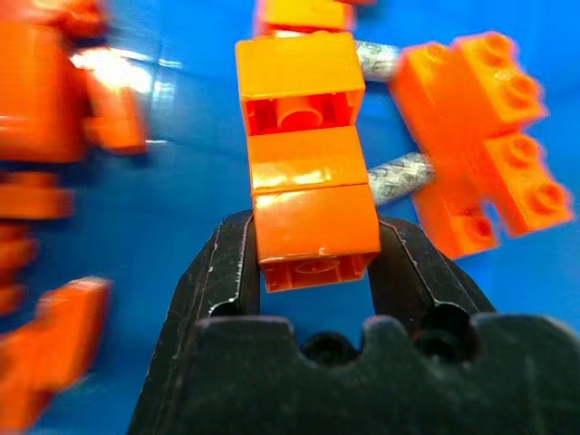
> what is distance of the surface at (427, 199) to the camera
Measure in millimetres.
143
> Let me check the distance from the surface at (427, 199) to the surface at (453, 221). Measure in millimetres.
16
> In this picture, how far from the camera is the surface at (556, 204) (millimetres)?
102
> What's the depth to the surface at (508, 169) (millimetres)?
108
